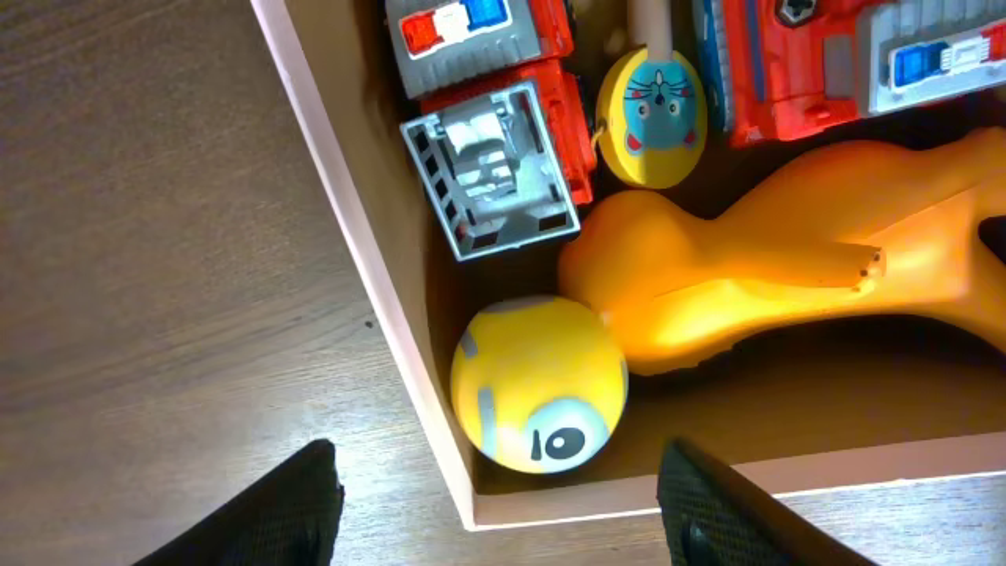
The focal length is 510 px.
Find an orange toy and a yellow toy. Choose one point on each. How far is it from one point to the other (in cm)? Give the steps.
Orange toy: at (846, 241), depth ≈ 15.2 cm
Yellow toy: at (539, 376), depth ≈ 16.1 cm
Offset in the image plane ≈ 10.1 cm
Depth offset = 16.1 − 15.2 = 0.9 cm
Straight-line distance = √(offset in the image plane² + depth offset²) = √(10.1² + 0.9²) = 10.1 cm
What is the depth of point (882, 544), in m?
0.274
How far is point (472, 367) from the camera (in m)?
0.168
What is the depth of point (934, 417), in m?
0.155
